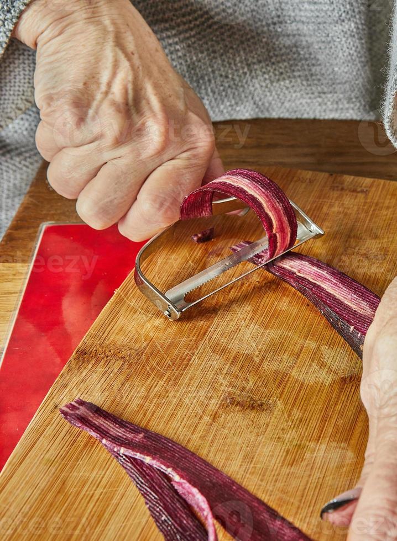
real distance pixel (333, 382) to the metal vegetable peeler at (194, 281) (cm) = 7
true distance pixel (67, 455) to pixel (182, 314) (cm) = 7
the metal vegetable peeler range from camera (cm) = 34
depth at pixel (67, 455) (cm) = 30
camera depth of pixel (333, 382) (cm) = 31
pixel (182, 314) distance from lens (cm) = 34
